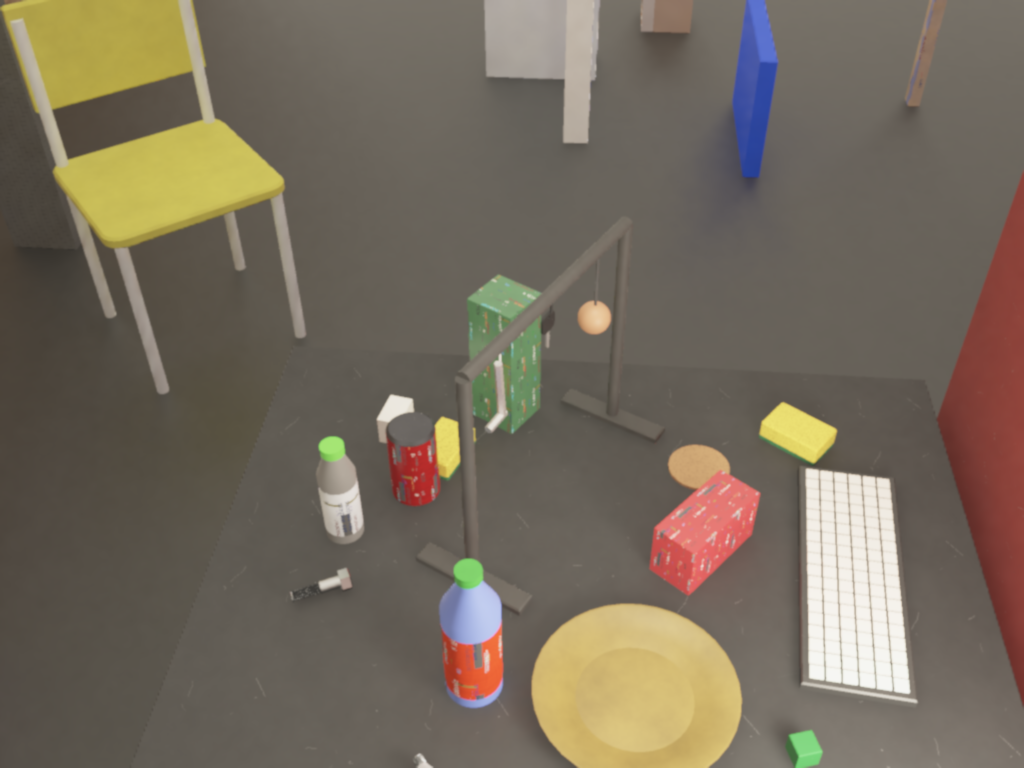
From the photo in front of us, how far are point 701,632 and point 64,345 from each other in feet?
6.923

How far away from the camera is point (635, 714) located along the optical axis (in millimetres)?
1216

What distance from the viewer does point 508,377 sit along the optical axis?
1.498 metres

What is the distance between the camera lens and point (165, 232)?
7.905 ft

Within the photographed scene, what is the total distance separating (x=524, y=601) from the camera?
1326 millimetres

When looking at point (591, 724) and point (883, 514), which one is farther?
point (883, 514)

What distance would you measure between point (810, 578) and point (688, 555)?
169mm

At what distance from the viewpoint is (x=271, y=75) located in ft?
13.135

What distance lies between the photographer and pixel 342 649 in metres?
1.289

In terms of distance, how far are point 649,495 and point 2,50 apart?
2.199 metres

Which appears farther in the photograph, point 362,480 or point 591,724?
point 362,480

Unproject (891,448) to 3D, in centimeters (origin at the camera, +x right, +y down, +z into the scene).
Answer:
(54.7, 9.3, 154.0)

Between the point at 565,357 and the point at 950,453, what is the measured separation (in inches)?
49.01

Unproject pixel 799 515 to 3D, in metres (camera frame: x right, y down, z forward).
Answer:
(0.384, 0.176, 1.429)

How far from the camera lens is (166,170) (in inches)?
101.36

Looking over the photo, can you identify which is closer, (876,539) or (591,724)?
(591,724)

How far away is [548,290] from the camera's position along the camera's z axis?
1243 mm
